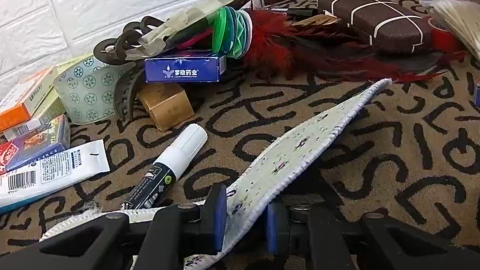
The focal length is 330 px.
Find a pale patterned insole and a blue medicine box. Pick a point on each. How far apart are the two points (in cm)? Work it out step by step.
Pale patterned insole: at (293, 139), depth ≈ 15.3 cm
Blue medicine box: at (185, 71), depth ≈ 21.1 cm
Offset in the image plane ≈ 7.4 cm
Depth offset = 21.1 - 15.3 = 5.8 cm
Straight-line distance = √(offset in the image plane² + depth offset²) = √(7.4² + 5.8²) = 9.4 cm
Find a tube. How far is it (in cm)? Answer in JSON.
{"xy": [32, 179], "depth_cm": 18.8}
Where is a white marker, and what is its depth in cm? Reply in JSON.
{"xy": [169, 166], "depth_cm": 17.8}
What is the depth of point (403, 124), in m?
0.178
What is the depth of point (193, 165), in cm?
18.9
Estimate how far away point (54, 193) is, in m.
0.190
